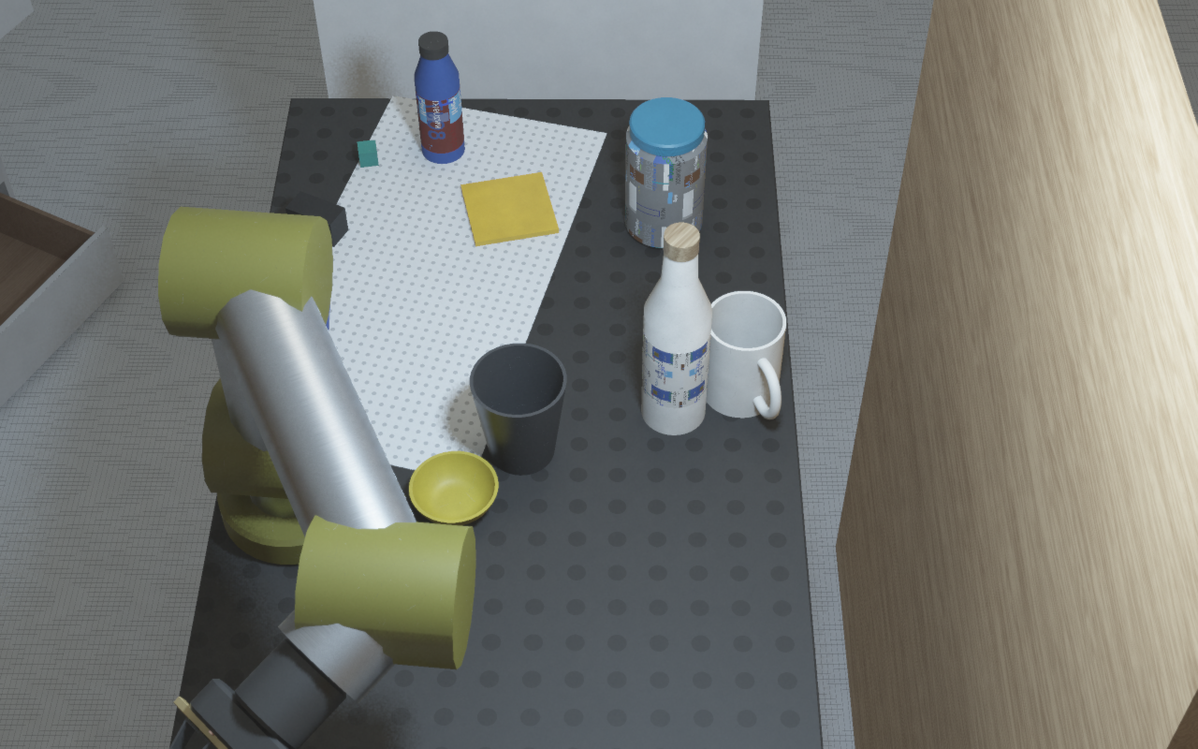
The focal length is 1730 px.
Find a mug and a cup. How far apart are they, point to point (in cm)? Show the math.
Mug: at (746, 370), depth ≈ 155.5 cm
Cup: at (519, 392), depth ≈ 157.1 cm
Difference across the image ≈ 20.6 cm
Depth difference = 157.1 − 155.5 = 1.6 cm
Straight-line distance = √(difference across the image² + depth difference²) = √(20.6² + 1.6²) = 20.7 cm
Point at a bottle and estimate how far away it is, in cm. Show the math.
Pixel: (677, 338)
Edges: (643, 327), (710, 330)
Apparent size = √((710 − 643)² + (330 − 327)²) = 67 px
True size ≈ 5.9 cm
Depth = focal length × true size / apparent size = 1730 × 5.9 / 67 = 152.3 cm
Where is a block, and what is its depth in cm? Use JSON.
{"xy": [368, 154], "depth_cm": 181.4}
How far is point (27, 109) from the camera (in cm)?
321.0
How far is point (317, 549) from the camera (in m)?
1.180
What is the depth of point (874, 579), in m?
2.189
